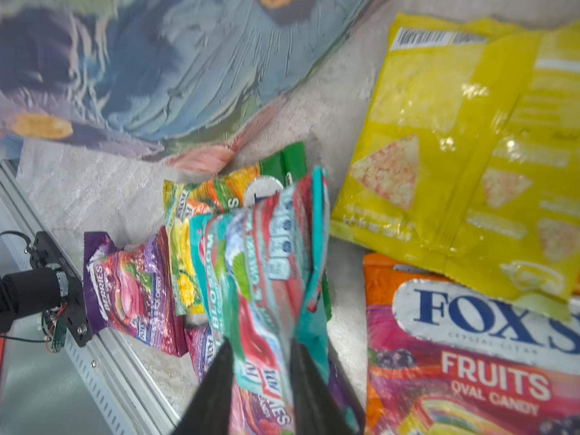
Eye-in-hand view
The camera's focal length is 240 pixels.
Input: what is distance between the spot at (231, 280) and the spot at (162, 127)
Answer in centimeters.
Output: 9.0cm.
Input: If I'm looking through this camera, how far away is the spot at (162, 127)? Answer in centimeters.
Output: 13.1cm.
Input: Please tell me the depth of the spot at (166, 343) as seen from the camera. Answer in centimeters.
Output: 25.0cm.
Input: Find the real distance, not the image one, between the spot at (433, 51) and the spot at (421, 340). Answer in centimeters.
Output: 16.5cm.
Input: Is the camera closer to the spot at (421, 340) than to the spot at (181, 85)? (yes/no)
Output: No.
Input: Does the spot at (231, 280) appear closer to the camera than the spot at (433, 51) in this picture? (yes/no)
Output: Yes.
